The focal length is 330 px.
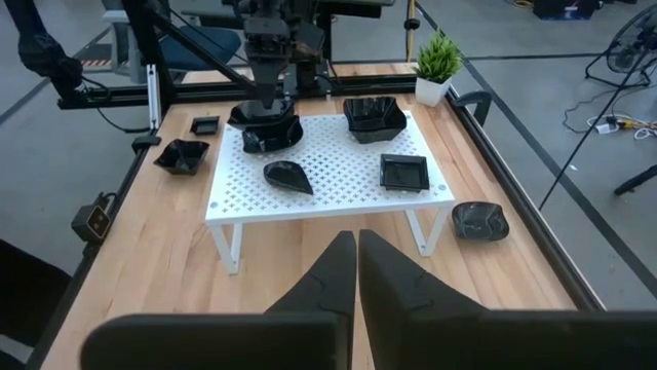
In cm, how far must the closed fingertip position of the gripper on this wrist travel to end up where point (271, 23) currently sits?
38.9

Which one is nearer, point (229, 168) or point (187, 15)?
point (229, 168)

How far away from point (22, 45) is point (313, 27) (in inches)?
27.81

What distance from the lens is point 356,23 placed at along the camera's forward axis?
356.2 centimetres

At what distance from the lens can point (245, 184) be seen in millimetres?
446

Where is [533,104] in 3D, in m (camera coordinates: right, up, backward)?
(1.538, 0.610, -2.448)

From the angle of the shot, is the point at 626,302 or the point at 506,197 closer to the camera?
the point at 506,197

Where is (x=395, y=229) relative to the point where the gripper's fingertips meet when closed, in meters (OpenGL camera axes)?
(0.106, -0.055, -0.453)

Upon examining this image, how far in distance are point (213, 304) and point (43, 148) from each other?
2.266m

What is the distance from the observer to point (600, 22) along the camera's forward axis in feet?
11.919

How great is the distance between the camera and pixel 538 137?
2146 millimetres

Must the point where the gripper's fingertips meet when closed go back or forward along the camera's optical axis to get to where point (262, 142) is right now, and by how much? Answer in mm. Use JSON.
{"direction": "forward", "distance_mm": 361}

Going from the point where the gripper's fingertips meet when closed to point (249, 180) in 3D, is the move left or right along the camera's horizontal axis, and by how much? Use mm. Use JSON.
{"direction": "left", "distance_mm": 115}

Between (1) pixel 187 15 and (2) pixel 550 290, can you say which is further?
(1) pixel 187 15

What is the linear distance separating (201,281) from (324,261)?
47.1 cm

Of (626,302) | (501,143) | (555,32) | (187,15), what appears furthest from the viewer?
(555,32)

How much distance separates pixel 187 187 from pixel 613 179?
7.413 ft

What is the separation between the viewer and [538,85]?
8.655ft

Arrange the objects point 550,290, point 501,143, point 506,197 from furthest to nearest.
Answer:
point 501,143, point 506,197, point 550,290

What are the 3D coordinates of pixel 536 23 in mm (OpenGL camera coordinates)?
(2325, 1808, -3639)

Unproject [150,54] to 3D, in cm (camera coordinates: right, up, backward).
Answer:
(-41.3, 30.8, -77.2)

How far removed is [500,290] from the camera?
48.1cm

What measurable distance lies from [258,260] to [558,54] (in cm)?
364.8

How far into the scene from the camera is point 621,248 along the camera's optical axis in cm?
153.1

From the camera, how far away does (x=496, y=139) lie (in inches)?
84.07

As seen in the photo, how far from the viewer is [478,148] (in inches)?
28.17

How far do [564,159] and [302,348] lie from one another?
2429 mm
